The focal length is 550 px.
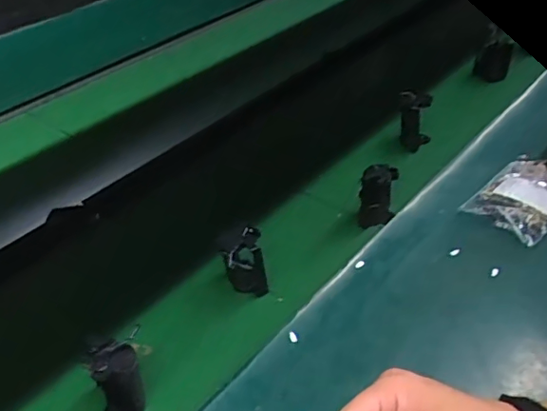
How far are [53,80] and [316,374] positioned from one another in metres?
1.10

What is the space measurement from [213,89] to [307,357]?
577mm

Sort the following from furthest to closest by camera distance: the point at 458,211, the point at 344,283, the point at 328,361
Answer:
the point at 458,211
the point at 344,283
the point at 328,361

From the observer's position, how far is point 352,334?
1.755 feet

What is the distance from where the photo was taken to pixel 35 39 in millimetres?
1210

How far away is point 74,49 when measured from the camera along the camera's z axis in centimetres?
130.9

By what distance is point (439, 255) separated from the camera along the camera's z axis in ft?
1.99

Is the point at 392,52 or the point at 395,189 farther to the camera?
the point at 392,52

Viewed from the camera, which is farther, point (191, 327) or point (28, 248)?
point (28, 248)

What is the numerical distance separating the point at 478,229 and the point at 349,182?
17.4 cm

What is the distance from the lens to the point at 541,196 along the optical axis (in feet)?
2.14

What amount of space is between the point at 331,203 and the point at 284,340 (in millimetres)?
211

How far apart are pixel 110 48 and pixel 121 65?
0.847ft

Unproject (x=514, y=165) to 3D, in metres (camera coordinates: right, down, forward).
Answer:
(0.304, -0.051, 0.699)

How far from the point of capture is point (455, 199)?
65.7 cm

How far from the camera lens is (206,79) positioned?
92.8cm

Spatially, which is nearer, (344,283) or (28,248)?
(344,283)

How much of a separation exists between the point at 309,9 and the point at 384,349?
895 mm

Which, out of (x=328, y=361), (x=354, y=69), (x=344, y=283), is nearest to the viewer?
(x=328, y=361)

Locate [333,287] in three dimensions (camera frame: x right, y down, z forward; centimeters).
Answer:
(6.1, 8.2, 55.6)

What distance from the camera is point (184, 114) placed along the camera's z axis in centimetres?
98.7

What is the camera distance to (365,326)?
1.776ft

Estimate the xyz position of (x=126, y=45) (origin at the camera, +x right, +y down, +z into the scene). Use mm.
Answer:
(-334, -364, 1261)
